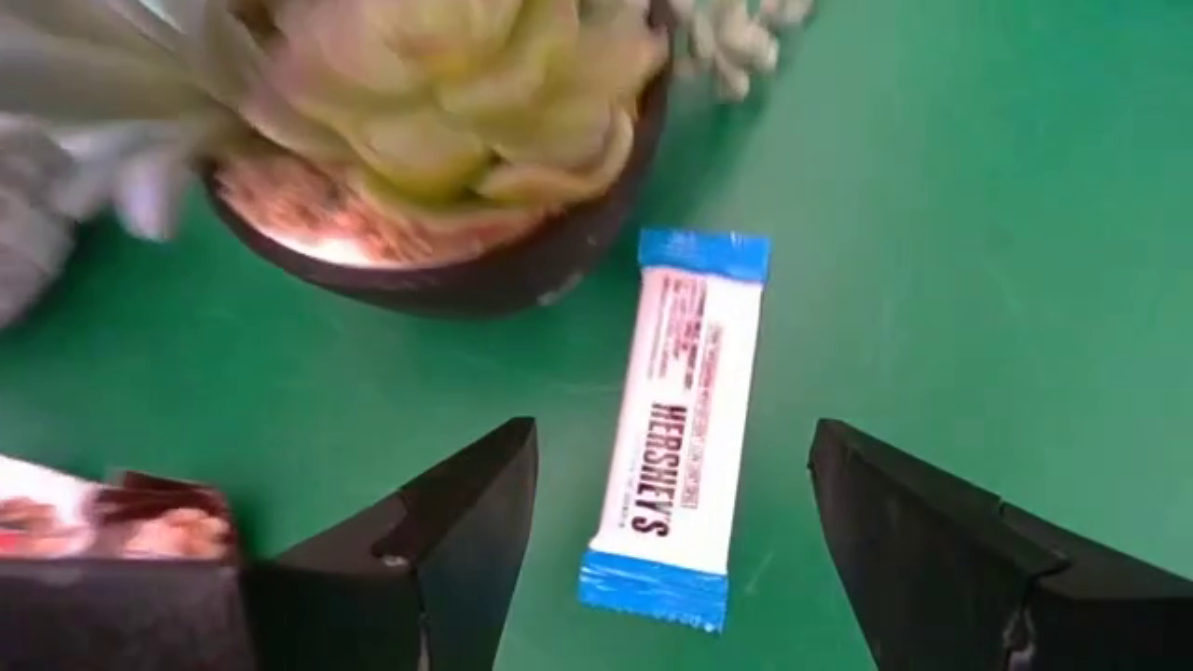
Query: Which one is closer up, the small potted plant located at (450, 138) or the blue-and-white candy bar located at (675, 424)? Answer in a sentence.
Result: Of the two, the small potted plant located at (450, 138) and the blue-and-white candy bar located at (675, 424), the one nearest the camera is the small potted plant.
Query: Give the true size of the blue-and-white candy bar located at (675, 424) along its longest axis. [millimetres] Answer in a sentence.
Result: Judging from the image, the blue-and-white candy bar located at (675, 424) is about 95 millimetres long.
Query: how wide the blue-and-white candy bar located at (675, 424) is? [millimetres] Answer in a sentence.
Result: The breadth of the blue-and-white candy bar located at (675, 424) is about 29 millimetres.
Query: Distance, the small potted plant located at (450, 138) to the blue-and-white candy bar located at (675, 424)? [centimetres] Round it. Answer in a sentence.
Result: Going straight from the small potted plant located at (450, 138) to the blue-and-white candy bar located at (675, 424) covers 8 centimetres.
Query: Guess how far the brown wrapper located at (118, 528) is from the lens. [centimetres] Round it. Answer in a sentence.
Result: The brown wrapper located at (118, 528) is at a depth of 14 centimetres.
